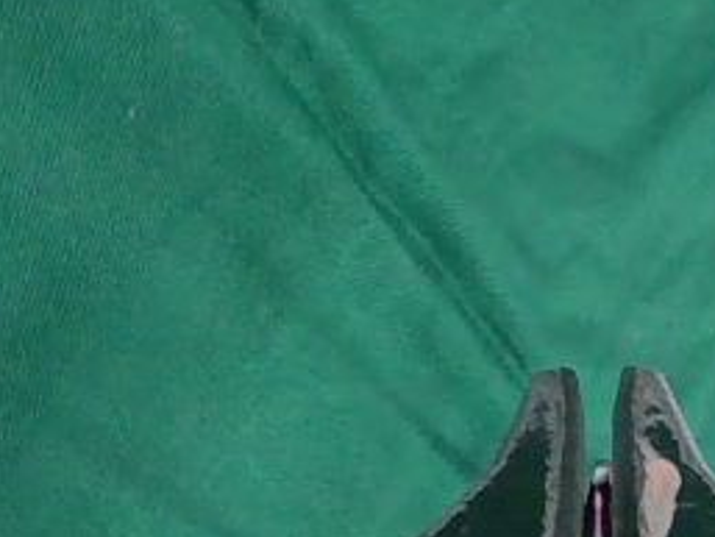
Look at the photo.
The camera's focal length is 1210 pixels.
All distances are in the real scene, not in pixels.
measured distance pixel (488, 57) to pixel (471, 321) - 46 mm
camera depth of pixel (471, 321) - 214 mm
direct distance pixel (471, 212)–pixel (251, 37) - 54 mm
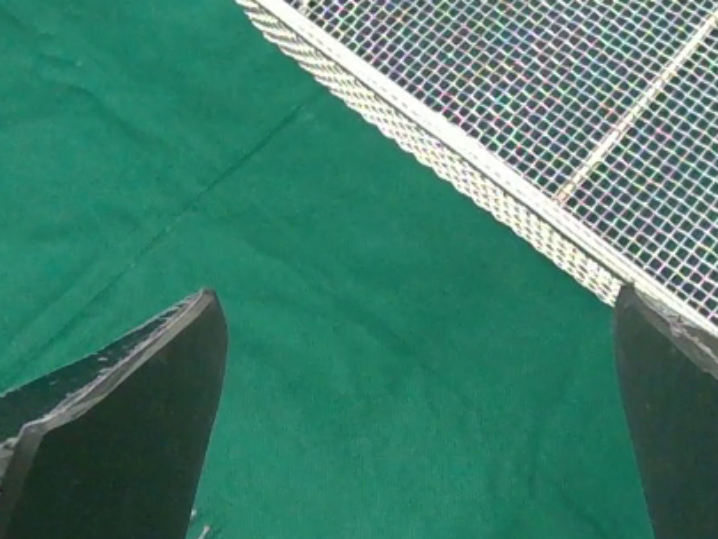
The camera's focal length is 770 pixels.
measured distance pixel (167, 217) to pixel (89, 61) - 92 mm
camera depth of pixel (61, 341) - 327 mm
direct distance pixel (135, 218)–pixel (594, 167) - 196 mm
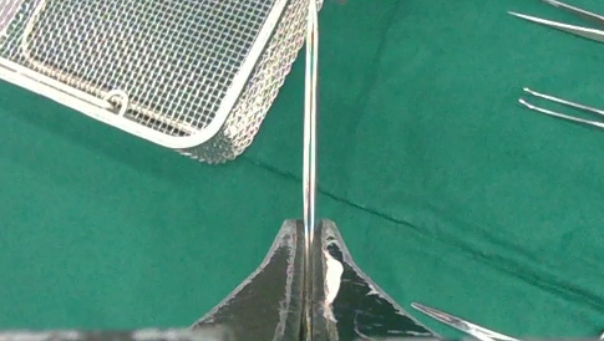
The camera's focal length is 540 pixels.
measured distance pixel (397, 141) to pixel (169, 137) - 139 mm
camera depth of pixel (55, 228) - 383 mm
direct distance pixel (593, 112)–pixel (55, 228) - 362 mm
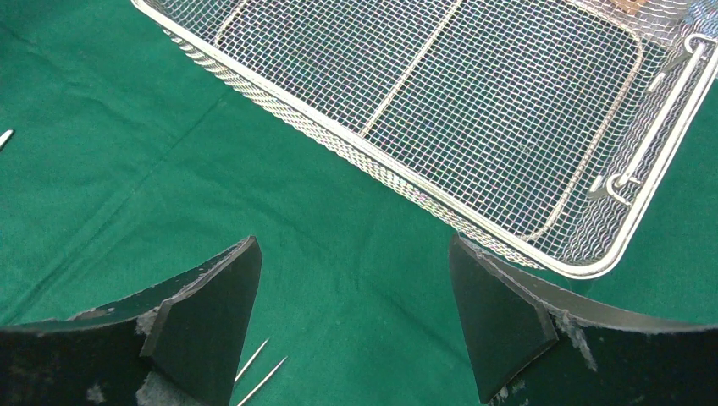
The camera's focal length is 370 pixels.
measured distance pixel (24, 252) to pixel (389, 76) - 308 mm
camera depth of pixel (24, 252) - 269 mm
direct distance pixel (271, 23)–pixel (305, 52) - 41 mm
